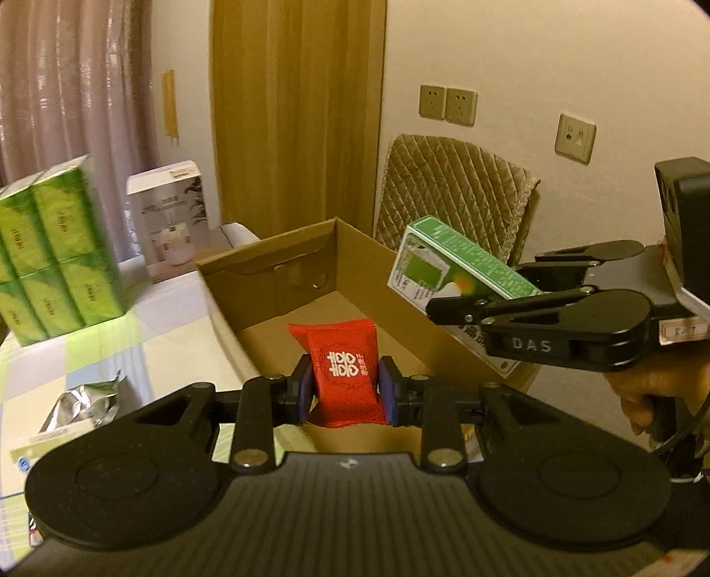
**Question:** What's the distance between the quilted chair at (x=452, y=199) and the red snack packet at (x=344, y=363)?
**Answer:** I'd say 69.3cm.

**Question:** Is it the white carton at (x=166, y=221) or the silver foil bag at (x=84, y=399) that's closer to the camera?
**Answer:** The silver foil bag is closer.

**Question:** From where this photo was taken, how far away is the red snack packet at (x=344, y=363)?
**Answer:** The red snack packet at (x=344, y=363) sits about 14.3cm away.

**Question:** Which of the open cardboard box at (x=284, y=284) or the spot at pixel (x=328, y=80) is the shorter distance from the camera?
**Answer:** Closer: the open cardboard box at (x=284, y=284)

